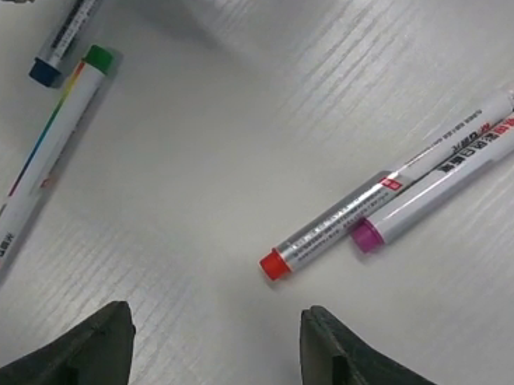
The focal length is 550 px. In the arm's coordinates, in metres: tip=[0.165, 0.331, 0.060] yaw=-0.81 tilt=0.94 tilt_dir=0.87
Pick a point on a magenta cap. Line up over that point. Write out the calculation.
Magenta cap: at (367, 238)
Going straight down, the gripper lands at: (248, 303)
Gap right in the picture ~ 0.041 m
Gap up in the picture ~ 0.023 m
Picture right, in the arm's axes = (cos(yaw), sin(yaw)) = (cos(-0.81), sin(-0.81)) = (0.689, -0.724)
Picture up, in the arm's axes = (-sin(yaw), cos(yaw)) = (0.724, 0.689)
Move = gap right * picture right + gap up * picture up = 0.041 * (0.689, -0.724) + 0.023 * (0.724, 0.689) = (0.045, -0.014) m
Goal = tip + move = (0.165, 0.331) + (0.045, -0.014) = (0.210, 0.317) m
Length of the move = sqrt(0.045**2 + (-0.014)**2) = 0.047 m
Lined up before moving (within 0.02 m)? 0.047 >= 0.02, so no
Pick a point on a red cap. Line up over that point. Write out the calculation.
Red cap: at (273, 263)
Going straight down, the gripper lands at: (248, 303)
Gap right in the picture ~ 0.010 m
Gap up in the picture ~ 0.014 m
Picture right, in the arm's axes = (cos(yaw), sin(yaw)) = (cos(-0.81), sin(-0.81)) = (0.689, -0.724)
Picture up, in the arm's axes = (-sin(yaw), cos(yaw)) = (0.724, 0.689)
Move = gap right * picture right + gap up * picture up = 0.010 * (0.689, -0.724) + 0.014 * (0.724, 0.689) = (0.017, 0.002) m
Goal = tip + move = (0.165, 0.331) + (0.017, 0.002) = (0.182, 0.333) m
Length of the move = sqrt(0.017**2 + 0.002**2) = 0.017 m
Lined up before moving (within 0.02 m)? 0.017 < 0.02, so yes
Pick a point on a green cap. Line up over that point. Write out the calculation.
Green cap: at (100, 58)
Going straight down, the gripper lands at: (248, 303)
Gap right in the picture ~ -0.054 m
Gap up in the picture ~ 0.090 m
Picture right, in the arm's axes = (cos(yaw), sin(yaw)) = (cos(-0.81), sin(-0.81)) = (0.689, -0.724)
Picture up, in the arm's axes = (-sin(yaw), cos(yaw)) = (0.724, 0.689)
Move = gap right * picture right + gap up * picture up = -0.054 * (0.689, -0.724) + 0.090 * (0.724, 0.689) = (0.028, 0.101) m
Goal = tip + move = (0.165, 0.331) + (0.028, 0.101) = (0.193, 0.432) m
Length of the move = sqrt(0.028**2 + 0.101**2) = 0.105 m
Lined up before moving (within 0.02 m)? 0.105 >= 0.02, so no
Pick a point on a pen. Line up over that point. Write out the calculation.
Pen: at (332, 224)
Going straight down, the gripper lands at: (248, 303)
Gap right in the picture ~ 0.029 m
Gap up in the picture ~ 0.028 m
Picture right, in the arm's axes = (cos(yaw), sin(yaw)) = (cos(-0.81), sin(-0.81)) = (0.689, -0.724)
Picture up, in the arm's axes = (-sin(yaw), cos(yaw)) = (0.724, 0.689)
Move = gap right * picture right + gap up * picture up = 0.029 * (0.689, -0.724) + 0.028 * (0.724, 0.689) = (0.040, -0.002) m
Goal = tip + move = (0.165, 0.331) + (0.040, -0.002) = (0.205, 0.329) m
Length of the move = sqrt(0.040**2 + (-0.002)**2) = 0.040 m
Lined up before moving (within 0.02 m)? 0.040 >= 0.02, so no
